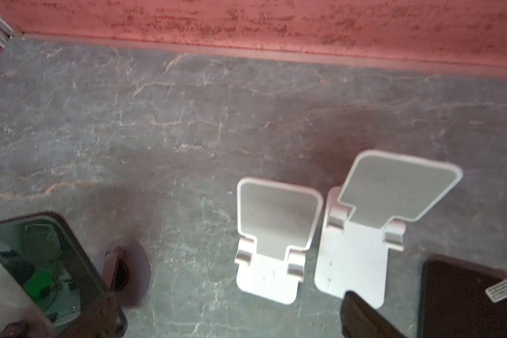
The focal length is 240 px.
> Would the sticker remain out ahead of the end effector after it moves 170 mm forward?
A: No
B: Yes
A
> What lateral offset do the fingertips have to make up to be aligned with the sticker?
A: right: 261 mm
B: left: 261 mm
A
